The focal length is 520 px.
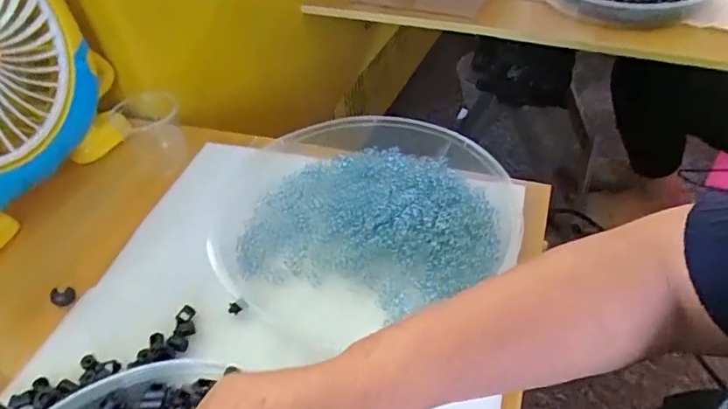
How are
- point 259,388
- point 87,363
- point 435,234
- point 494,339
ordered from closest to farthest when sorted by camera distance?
point 259,388
point 494,339
point 87,363
point 435,234

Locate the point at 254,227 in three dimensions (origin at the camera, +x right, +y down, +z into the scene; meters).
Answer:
(-0.096, 0.020, 0.453)

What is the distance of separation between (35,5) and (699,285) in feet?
2.00

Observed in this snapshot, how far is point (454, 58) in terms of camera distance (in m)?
1.48

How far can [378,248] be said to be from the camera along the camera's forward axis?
416mm

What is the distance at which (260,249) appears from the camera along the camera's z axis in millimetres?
430

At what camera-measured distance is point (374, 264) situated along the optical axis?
1.337 feet

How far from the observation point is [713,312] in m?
0.26

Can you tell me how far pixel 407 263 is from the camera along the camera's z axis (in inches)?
16.03

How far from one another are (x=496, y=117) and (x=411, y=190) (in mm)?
1324

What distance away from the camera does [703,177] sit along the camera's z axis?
1452mm

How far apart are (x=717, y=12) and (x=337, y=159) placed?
934 millimetres

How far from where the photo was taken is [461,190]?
45.7 centimetres

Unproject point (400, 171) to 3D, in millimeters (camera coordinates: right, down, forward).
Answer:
(34, -30, 482)

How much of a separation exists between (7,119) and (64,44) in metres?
0.11

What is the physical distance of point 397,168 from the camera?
48.7 cm

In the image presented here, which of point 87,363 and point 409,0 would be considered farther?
point 409,0

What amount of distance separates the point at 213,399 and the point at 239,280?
0.18 meters

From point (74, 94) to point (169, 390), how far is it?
37.9cm

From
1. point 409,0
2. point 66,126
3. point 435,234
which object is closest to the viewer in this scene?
point 435,234

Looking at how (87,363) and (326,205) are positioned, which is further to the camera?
(326,205)

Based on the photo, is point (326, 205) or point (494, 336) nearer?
point (494, 336)

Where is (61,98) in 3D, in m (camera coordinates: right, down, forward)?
(-0.314, -0.111, 0.540)
